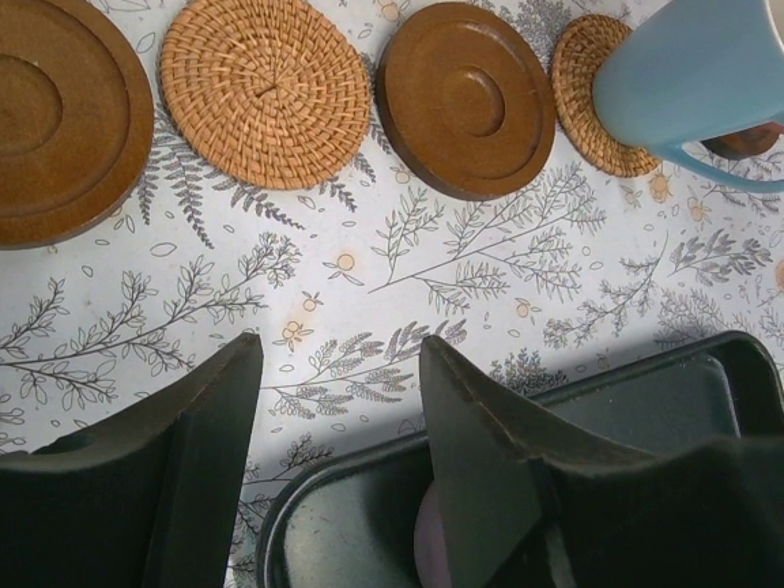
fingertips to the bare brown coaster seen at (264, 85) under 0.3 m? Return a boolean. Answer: true
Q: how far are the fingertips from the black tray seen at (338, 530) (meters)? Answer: 0.127 m
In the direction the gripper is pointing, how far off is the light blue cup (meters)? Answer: 0.160 m
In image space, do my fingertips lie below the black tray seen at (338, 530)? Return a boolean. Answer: false
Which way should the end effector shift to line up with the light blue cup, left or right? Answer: right
